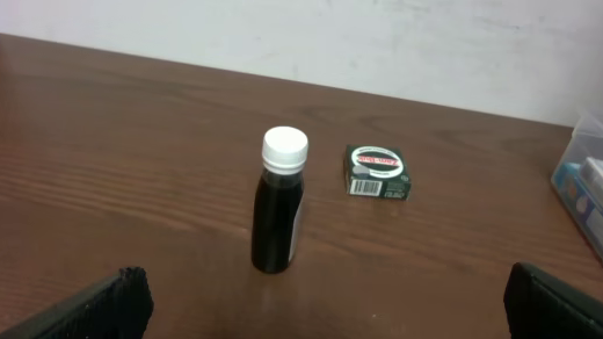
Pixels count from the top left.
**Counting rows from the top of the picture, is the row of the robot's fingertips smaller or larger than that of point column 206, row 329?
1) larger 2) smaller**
2

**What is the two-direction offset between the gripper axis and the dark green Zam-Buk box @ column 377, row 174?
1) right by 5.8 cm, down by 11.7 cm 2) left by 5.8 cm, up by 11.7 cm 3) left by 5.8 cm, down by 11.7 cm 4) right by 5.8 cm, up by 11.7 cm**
1

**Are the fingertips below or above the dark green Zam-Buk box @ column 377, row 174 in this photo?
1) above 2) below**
2

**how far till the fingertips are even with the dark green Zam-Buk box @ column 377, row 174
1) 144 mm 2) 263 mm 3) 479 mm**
2

